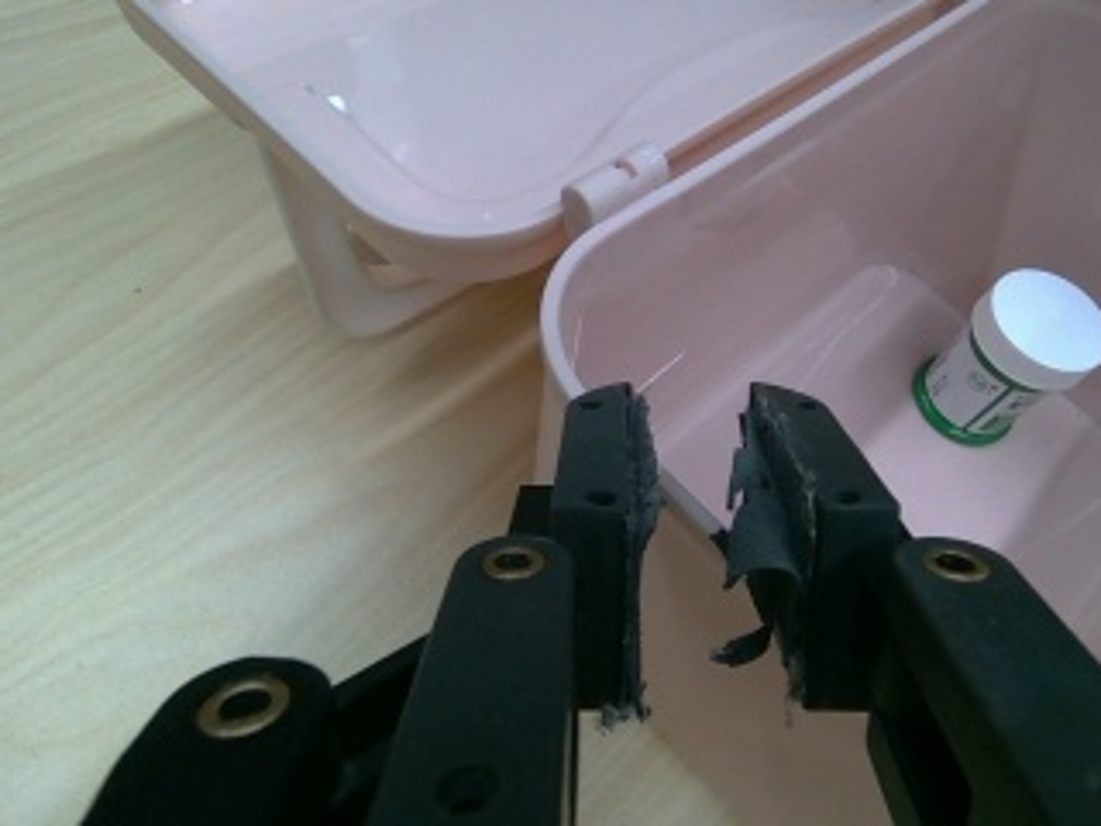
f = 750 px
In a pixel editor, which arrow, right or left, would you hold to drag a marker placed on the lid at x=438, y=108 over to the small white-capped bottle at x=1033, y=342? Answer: Right
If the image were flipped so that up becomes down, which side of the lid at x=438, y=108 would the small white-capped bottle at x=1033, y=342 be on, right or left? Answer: Right
